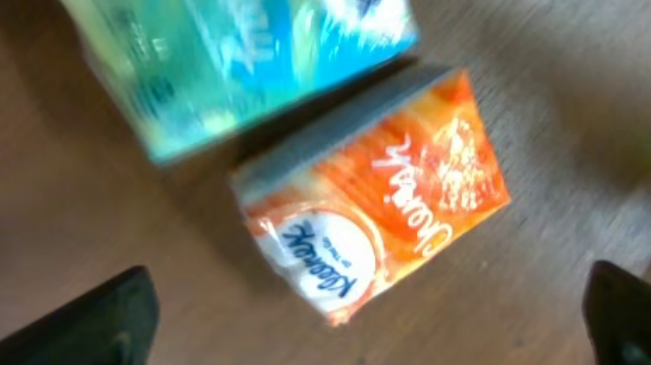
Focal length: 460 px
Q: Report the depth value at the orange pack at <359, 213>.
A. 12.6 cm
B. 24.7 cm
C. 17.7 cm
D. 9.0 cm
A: A.
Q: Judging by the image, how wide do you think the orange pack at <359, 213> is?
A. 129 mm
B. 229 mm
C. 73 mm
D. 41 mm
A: C.
